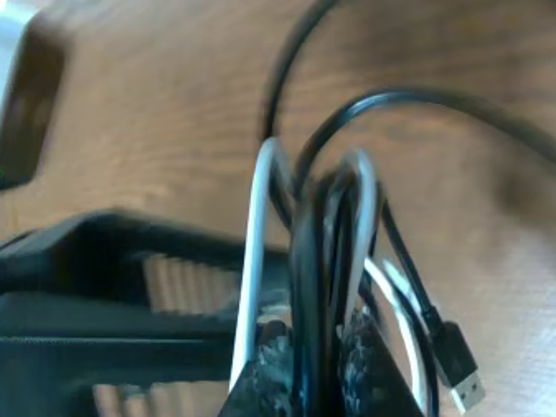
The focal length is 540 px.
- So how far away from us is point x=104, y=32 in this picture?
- About 0.568 meters.
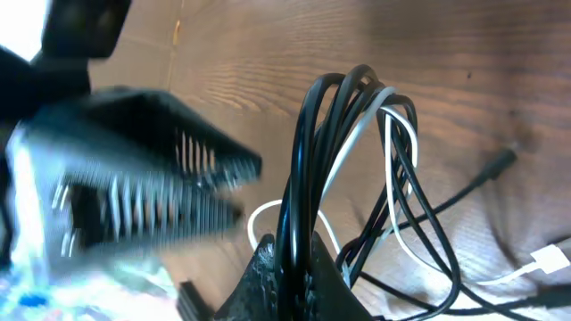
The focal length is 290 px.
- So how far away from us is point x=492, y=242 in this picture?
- About 0.207 meters.
